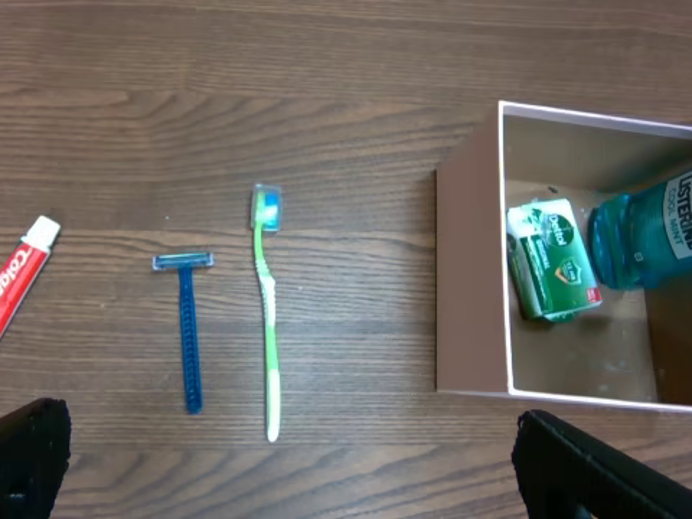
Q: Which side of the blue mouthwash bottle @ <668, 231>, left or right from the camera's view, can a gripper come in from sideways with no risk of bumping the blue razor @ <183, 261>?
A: right
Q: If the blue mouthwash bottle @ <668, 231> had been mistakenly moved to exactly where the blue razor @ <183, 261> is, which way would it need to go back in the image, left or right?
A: right
